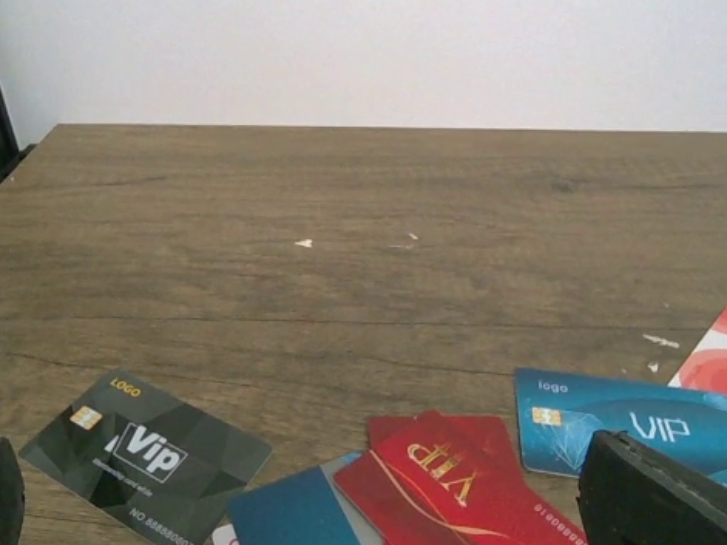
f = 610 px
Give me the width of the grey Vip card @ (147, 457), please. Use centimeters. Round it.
about 5cm

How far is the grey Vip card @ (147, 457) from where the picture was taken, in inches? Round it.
about 9in

